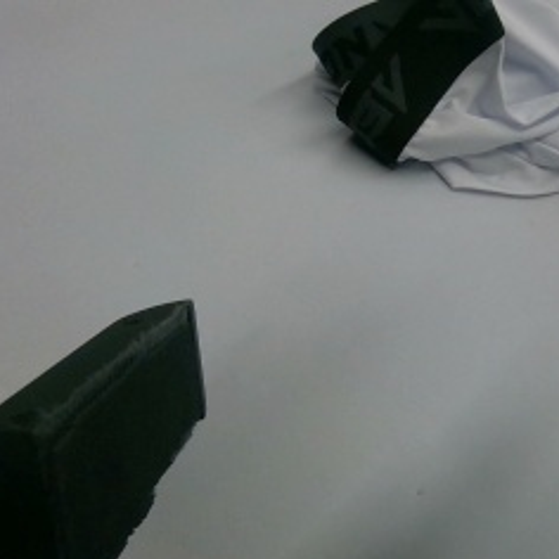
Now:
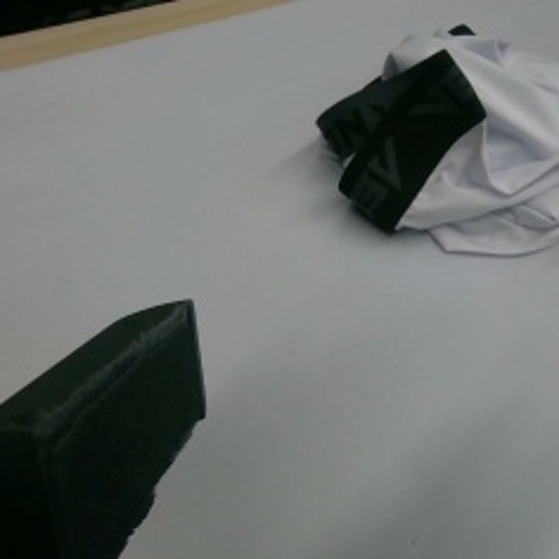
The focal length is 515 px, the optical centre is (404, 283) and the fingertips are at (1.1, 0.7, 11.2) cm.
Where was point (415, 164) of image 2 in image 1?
[424, 85]
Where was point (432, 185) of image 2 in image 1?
[441, 112]
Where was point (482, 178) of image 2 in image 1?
[495, 108]
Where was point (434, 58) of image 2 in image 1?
out of view
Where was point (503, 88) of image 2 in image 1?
[522, 11]
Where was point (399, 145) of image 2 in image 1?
[405, 64]
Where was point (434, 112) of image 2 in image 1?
[446, 28]
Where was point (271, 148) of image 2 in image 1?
[261, 76]
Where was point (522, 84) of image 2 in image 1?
[543, 6]
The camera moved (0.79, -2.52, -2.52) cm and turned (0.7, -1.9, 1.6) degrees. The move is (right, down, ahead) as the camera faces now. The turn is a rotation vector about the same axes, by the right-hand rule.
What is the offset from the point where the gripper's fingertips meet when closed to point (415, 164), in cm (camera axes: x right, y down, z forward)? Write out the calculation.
Match in image 1: (424, 85)
Lens distortion: small
Corrected for the turn = (424, 85) rotated by (-0.7, 1.9, -1.6) degrees = (436, 91)
Parallax in y = 91 - 164 = -73 px
Pixels from centre = 91 - 283 = -192 px
Depth = (focal length * move down - pixels from centre * move ahead) / parallax = (515 * (-2.52) - (-192) * (-2.52)) / (-73) = (-1297.8 - 483.84) / (-73) = -1781.64 / (-73) = 24.4 cm
Right of the camera = (x - centre x) * depth / focal length = (415 - 404) * 24.4 / 515 = 0.5 cm
Down from the camera = (y - centre y) * depth / focal length = (164 - 283) * 24.4 / 515 = -5.6 cm
Offset = (right, down, depth) - fingertips = (0.5, -5.6, 24.4) - (1.1, 0.7, 11.2) = (-0.6, -6.3, 13.2) cm
Between the fingers? no
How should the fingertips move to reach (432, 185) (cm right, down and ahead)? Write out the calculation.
Match in image 1: (441, 112)
Lens distortion: small
Corrected for the turn = (441, 112) rotated by (-0.7, 1.9, -1.6) degrees = (453, 117)
Parallax in y = 117 - 185 = -68 px
Pixels from centre = 117 - 283 = -166 px
Depth = (focal length * move down - pixels from centre * move ahead) / parallax = (515 * (-2.52) - (-166) * (-2.52)) / (-68) = (-1297.8 - 418.32) / (-68) = -1716.12 / (-68) = 25.2 cm
Right of the camera = (x - centre x) * depth / focal length = (432 - 404) * 25.2 / 515 = 1.4 cm
Down from the camera = (y - centre y) * depth / focal length = (185 - 283) * 25.2 / 515 = -4.8 cm
Offset = (right, down, depth) - fingertips = (1.4, -4.8, 25.2) - (1.1, 0.7, 11.2) = (0.3, -5.5, 14.0) cm
Between the fingers? no
